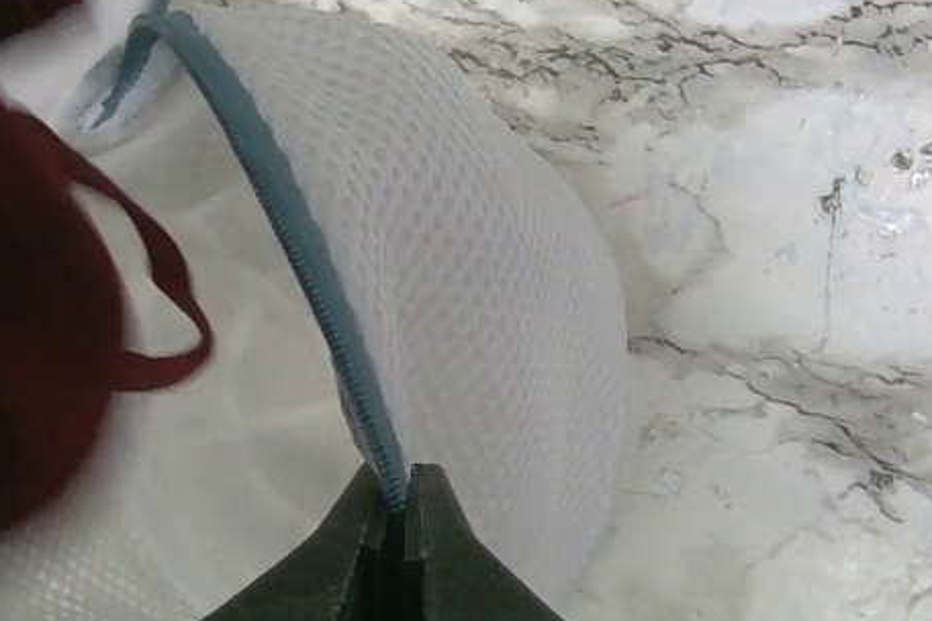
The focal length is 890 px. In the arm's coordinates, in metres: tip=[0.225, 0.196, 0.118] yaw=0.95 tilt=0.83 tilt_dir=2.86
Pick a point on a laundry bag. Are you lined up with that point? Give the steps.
Laundry bag: at (407, 287)
Where the gripper would land if lowered straight down: (545, 397)
Error right in the image ≈ 0.000 m
Error up in the image ≈ 0.032 m
Image right, in the arm's axes = (cos(yaw), sin(yaw)) = (cos(0.95), sin(0.95)) = (0.582, 0.813)
Image up, in the arm's axes = (-sin(yaw), cos(yaw)) = (-0.813, 0.582)
Move = error right × image right + error up × image up = 0.000 × (0.582, 0.813) + 0.032 × (-0.813, 0.582) = (-0.026, 0.019) m
New position = tip + move = (0.225, 0.196) + (-0.026, 0.019) = (0.199, 0.215) m
Distance to move = √((-0.026)² + 0.019²) = 0.032 m
Lined up (within 0.02 m)? 0.032 ≥ 0.02, so no
